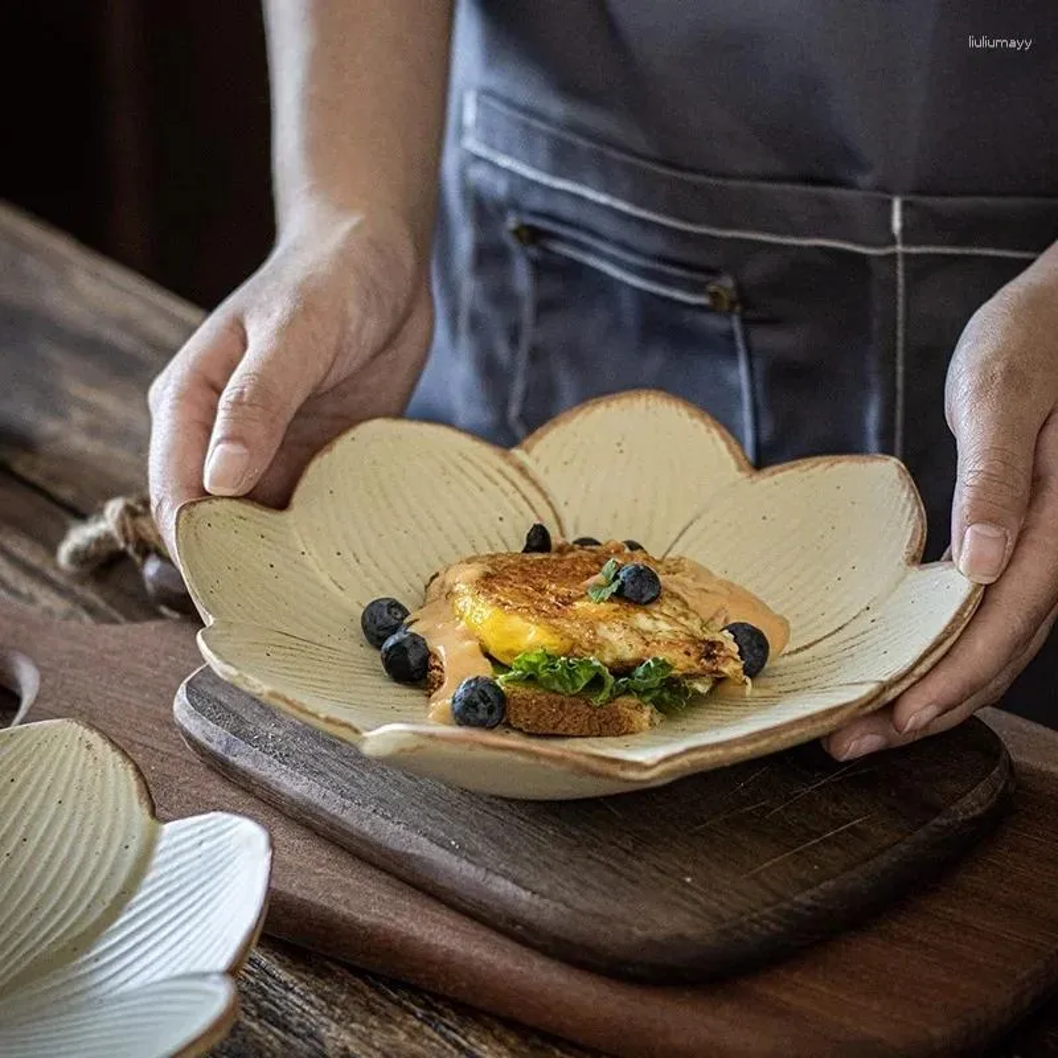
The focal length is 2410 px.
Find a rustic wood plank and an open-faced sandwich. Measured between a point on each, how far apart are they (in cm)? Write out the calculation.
Rustic wood plank: at (632, 848), depth ≈ 68.7 cm
Open-faced sandwich: at (571, 636), depth ≈ 73.0 cm
Difference across the image ≈ 6.1 cm
Depth difference = 73.0 - 68.7 = 4.3 cm
Straight-line distance = √(difference across the image² + depth difference²) = √(6.1² + 4.3²) = 7.5 cm
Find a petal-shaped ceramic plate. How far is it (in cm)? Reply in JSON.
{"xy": [574, 491], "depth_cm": 84.0}
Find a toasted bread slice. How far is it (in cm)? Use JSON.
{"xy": [564, 710], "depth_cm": 71.1}
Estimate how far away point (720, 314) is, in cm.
94.4
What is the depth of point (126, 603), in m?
0.898
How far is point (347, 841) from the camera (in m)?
0.706
